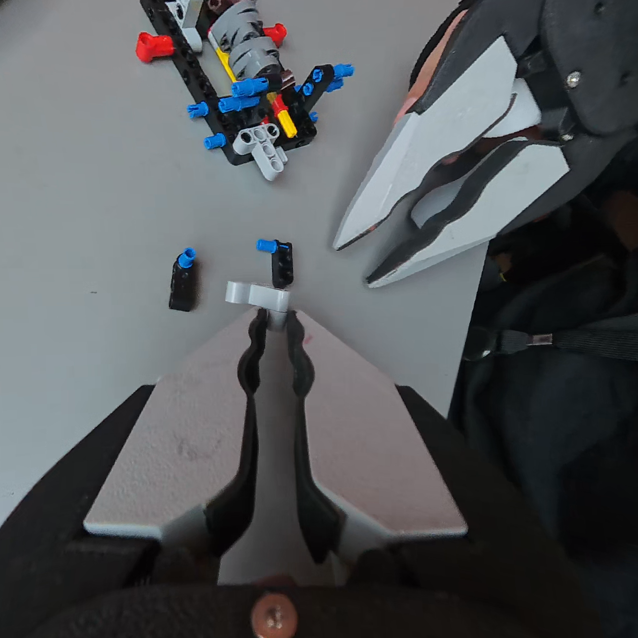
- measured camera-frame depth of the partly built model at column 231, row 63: 18.5 cm
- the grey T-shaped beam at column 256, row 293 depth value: 14.8 cm
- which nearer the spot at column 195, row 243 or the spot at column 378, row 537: the spot at column 378, row 537
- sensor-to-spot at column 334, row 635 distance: 4.6 cm
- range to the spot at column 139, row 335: 14.5 cm
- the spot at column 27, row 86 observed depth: 14.9 cm
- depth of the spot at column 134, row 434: 7.6 cm
